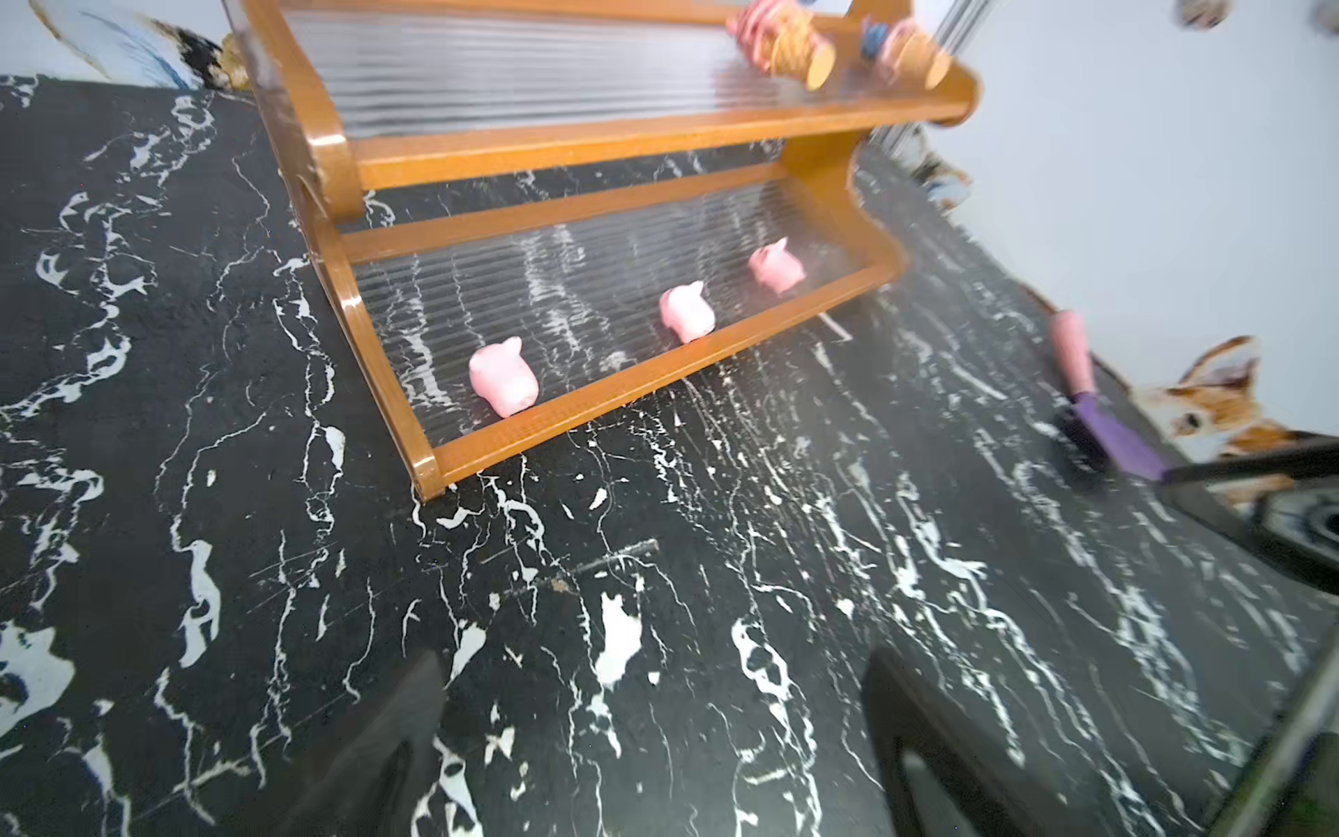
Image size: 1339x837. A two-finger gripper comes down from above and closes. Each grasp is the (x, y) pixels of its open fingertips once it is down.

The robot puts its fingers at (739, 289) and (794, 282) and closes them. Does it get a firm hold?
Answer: Yes

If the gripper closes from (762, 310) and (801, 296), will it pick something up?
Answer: No

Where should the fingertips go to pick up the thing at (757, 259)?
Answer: [[738, 277], [799, 294]]

